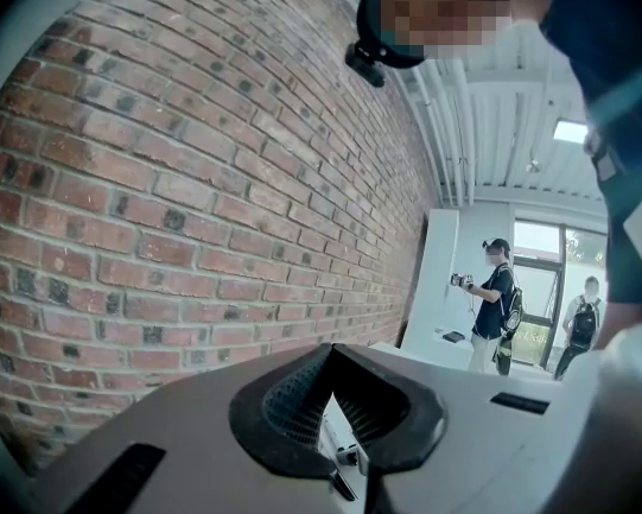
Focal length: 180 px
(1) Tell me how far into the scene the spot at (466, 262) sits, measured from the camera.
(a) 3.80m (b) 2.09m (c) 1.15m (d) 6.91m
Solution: b
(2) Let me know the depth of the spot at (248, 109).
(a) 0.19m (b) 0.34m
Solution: b
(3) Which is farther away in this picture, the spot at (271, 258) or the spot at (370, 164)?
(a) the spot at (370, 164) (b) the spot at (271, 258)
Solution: a
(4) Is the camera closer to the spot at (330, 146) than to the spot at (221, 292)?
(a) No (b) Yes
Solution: a
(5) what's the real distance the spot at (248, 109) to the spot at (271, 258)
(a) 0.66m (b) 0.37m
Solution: b
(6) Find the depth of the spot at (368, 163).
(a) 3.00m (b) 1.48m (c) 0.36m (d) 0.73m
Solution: d
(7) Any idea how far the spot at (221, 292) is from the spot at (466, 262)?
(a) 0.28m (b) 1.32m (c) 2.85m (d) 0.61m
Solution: c
